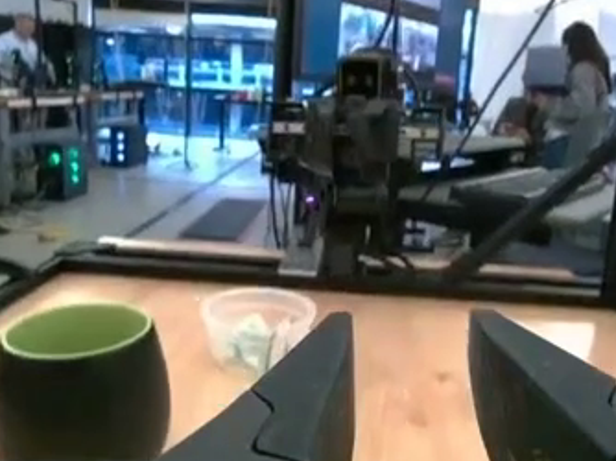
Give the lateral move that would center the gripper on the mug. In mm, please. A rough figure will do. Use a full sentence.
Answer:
To line the gripper up with the mug, it needs to move 160 millimetres to the left.
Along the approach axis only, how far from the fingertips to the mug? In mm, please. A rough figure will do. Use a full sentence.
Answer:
The forward distance from the fingertips along the tool axis to the mug is 178 millimetres.
